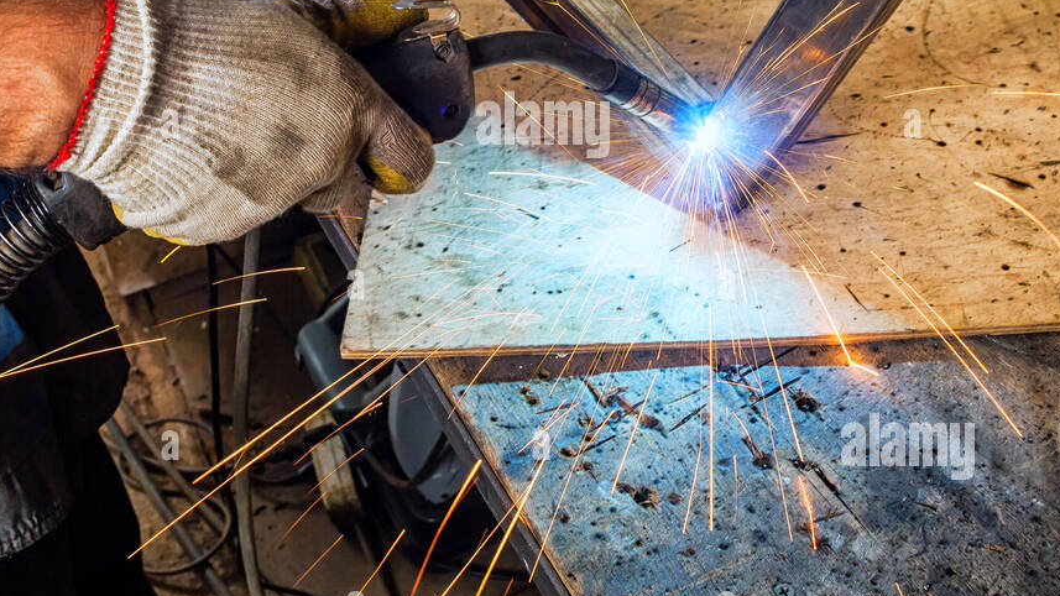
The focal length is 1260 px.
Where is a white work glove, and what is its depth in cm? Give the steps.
Pixel: (239, 109)
Endpoints: (76, 127), (397, 105)
Size in the image = √((397 - 76)² + (127 - 105)²) = 322 px
Real size ≈ 14.2 cm
Depth = focal length × real size / size in the image = 1260 × 14.2 / 322 = 55.6 cm
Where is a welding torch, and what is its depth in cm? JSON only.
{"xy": [92, 224], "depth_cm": 56.2}
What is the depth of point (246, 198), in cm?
56.7
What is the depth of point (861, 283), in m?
0.67
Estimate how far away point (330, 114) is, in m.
0.57
